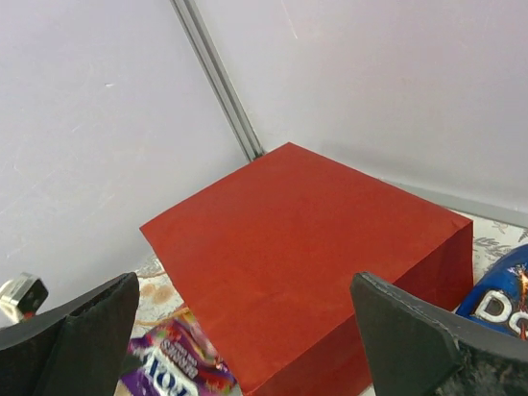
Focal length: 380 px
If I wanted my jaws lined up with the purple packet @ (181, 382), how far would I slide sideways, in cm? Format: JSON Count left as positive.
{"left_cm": 6.8}

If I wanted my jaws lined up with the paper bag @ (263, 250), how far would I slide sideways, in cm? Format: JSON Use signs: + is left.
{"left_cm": -1.9}

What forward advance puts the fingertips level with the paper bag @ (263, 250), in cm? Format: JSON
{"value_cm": 17.2}

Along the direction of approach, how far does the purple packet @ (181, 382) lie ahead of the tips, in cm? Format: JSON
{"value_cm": 5.5}

